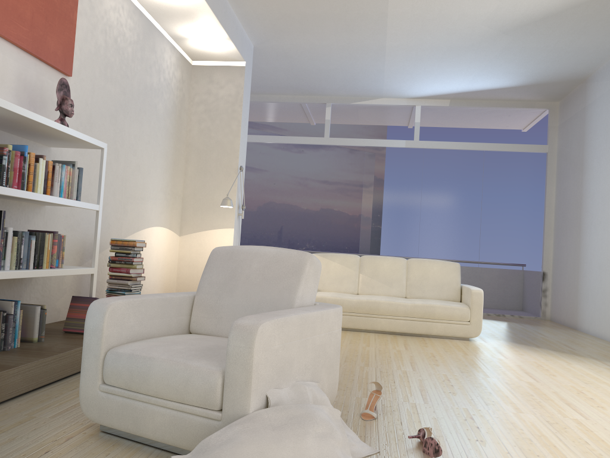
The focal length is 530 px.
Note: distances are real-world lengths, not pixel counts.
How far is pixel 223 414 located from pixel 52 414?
40.6 inches

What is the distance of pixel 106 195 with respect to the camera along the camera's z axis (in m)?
4.89

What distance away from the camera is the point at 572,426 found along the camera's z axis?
284cm

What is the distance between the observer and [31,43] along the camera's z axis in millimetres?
3685

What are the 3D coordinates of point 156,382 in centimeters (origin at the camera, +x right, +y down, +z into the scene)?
(-60, 62, 214)

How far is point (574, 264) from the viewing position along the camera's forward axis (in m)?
7.64

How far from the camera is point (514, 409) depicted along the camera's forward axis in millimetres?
3103

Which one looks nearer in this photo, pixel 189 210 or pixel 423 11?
pixel 423 11

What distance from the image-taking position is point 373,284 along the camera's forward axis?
21.0 ft

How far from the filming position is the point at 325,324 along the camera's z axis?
250 cm

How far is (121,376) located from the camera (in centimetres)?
224

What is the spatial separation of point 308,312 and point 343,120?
8.50m

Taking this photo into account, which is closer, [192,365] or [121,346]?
[192,365]

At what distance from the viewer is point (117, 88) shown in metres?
4.97

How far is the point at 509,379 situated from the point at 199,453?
2.83m

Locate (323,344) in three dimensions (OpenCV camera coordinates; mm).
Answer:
(88, 546, 2490)

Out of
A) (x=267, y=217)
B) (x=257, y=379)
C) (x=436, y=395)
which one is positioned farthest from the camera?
(x=267, y=217)

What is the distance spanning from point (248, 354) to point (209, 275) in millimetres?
942

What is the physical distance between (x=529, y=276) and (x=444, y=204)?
1801 millimetres

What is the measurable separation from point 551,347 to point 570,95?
4470 mm

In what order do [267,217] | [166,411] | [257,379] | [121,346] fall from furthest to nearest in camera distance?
[267,217]
[121,346]
[166,411]
[257,379]

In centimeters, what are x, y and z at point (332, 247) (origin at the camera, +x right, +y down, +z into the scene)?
(80, 54, 1532)
